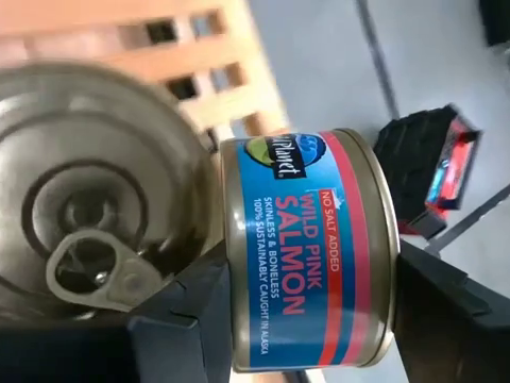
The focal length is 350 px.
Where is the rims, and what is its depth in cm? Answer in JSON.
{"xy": [235, 320], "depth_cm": 8.4}
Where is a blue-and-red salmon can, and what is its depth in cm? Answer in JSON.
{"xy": [308, 250], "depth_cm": 8.4}
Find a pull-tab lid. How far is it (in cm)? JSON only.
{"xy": [63, 231], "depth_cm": 11.2}
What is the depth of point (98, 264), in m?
0.11
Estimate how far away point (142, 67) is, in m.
0.15
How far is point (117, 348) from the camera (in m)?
0.04
